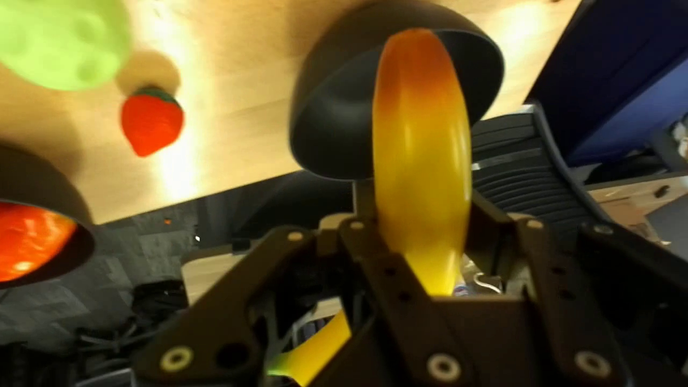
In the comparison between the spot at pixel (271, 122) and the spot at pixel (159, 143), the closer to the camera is the spot at pixel (159, 143).
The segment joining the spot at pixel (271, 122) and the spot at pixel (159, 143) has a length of 0.105 metres.
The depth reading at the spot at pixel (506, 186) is 1.238 metres.
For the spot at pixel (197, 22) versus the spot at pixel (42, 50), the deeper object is the spot at pixel (197, 22).
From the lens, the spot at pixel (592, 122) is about 1.579 metres away.
